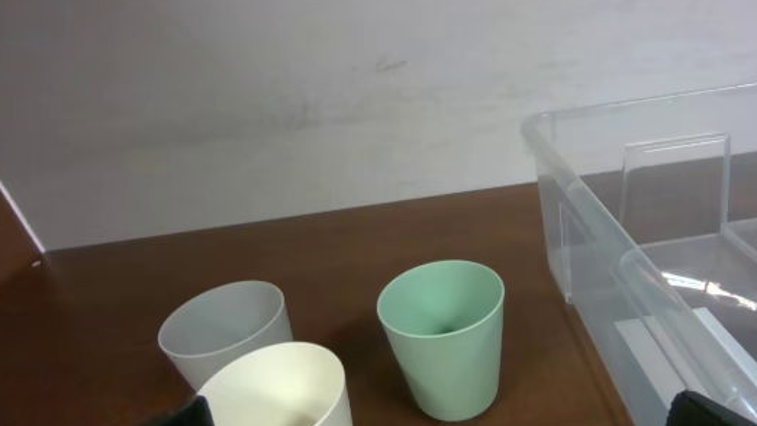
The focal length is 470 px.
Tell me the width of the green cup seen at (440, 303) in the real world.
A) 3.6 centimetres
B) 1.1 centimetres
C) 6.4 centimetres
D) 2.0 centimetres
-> C
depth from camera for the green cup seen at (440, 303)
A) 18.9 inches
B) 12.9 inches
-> B
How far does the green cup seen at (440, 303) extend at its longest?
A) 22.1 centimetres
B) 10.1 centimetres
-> B
